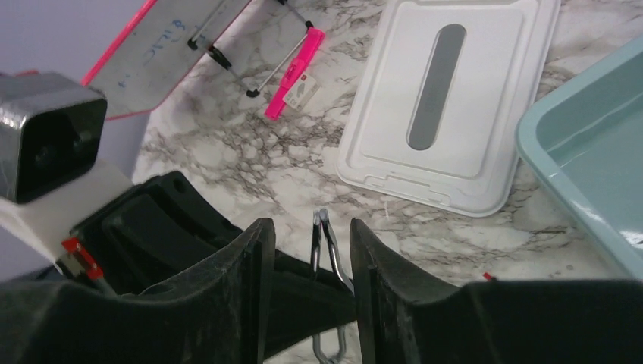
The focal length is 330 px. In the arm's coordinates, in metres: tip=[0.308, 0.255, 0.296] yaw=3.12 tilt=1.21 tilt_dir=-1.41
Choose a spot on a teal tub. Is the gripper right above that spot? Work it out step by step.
Teal tub: at (579, 136)
Spot straight below the gripper: (425, 260)
Offset right in the picture: about 0.165 m
Offset up in the picture: about 0.110 m
Picture right, in the arm's axes = (cos(yaw), sin(yaw)) = (cos(3.12), sin(3.12)) = (-1.000, 0.022)
Picture up, in the arm's axes = (-sin(yaw), cos(yaw)) = (-0.022, -1.000)
Move = offset right * picture right + offset up * picture up = 0.165 * (-1.000, 0.022) + 0.110 * (-0.022, -1.000) = (-0.167, -0.106) m
Target = tip + move = (0.308, 0.255) + (-0.167, -0.106) = (0.141, 0.149) m
Distance to move = sqrt((-0.167)^2 + (-0.106)^2) = 0.198 m
Lined up (within 0.02 m)? 0.198 >= 0.02, so no
